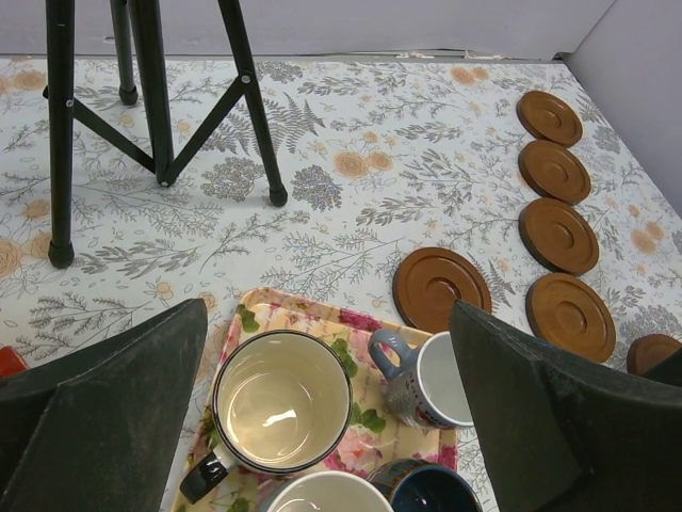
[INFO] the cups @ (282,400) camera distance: 34.2 centimetres
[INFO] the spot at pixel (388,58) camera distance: 62.7 centimetres
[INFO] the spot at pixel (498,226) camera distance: 51.5 centimetres
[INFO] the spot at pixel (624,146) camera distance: 67.9 centimetres
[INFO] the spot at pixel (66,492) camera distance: 7.4 centimetres
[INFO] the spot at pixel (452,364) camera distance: 31.5 centimetres
